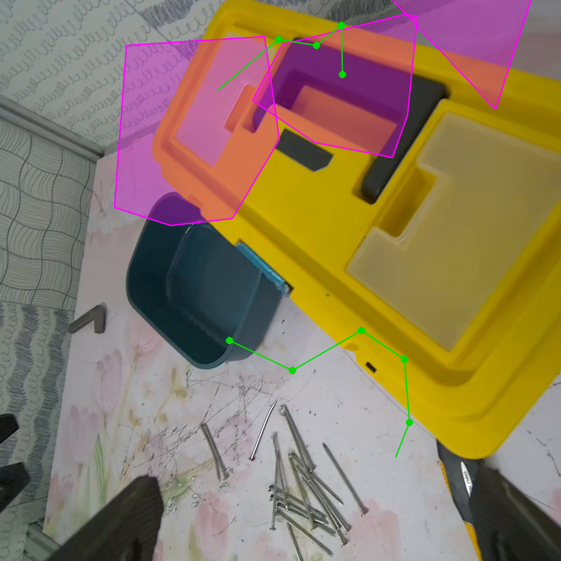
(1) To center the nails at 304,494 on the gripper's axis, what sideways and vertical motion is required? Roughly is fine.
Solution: Jog 11 mm left and 262 mm down.
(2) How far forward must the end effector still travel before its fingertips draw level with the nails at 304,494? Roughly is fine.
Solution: The nails at 304,494: 183 mm.
